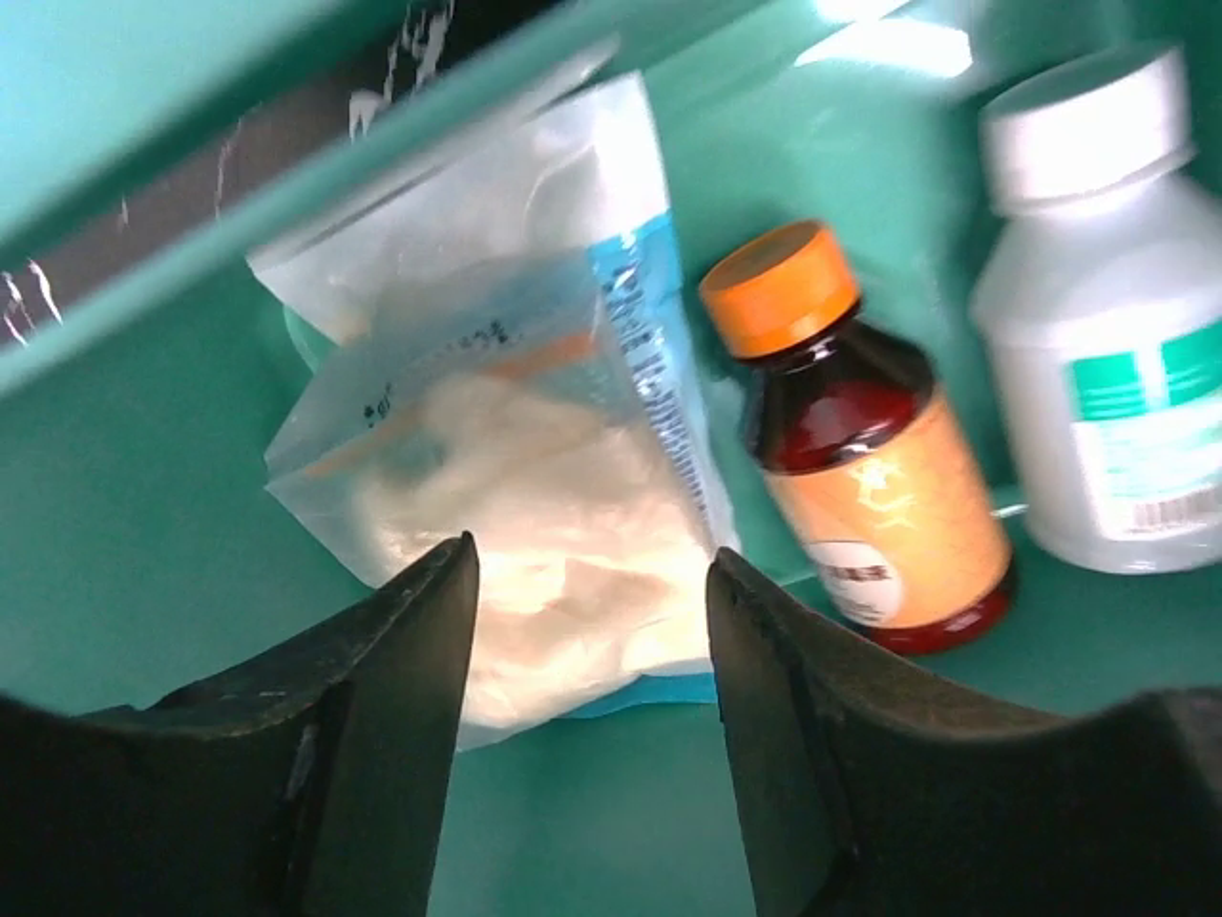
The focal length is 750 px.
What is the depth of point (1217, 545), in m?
0.150
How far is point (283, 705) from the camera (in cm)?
6.9
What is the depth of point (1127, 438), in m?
0.141
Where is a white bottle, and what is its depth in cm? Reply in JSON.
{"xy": [1096, 304], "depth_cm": 13.3}
